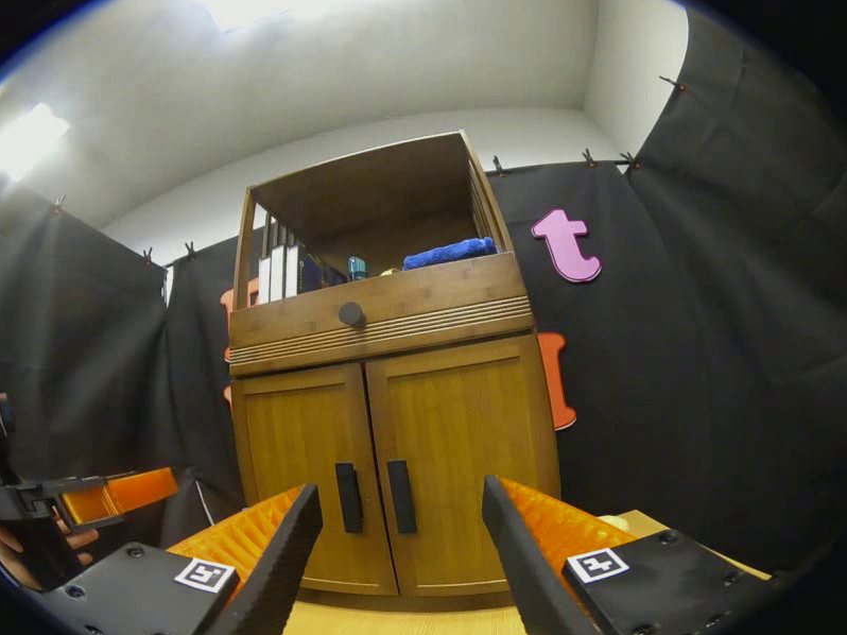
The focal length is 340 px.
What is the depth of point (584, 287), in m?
0.98
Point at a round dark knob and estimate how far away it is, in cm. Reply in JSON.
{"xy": [349, 312], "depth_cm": 56.0}
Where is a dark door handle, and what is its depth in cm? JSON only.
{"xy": [401, 491], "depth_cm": 49.2}
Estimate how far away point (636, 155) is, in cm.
93.2
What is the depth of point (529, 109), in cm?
184.0
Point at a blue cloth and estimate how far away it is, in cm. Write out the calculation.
Location: (467, 249)
Endpoints: (404, 261), (493, 244)
Size in the image = sqrt((493 - 404)**2 + (261 - 244)**2) = 91 px
Real size ~ 17.8 cm
Depth = focal length * real size / size in the image = 340 * 17.8 / 91 = 66.5 cm
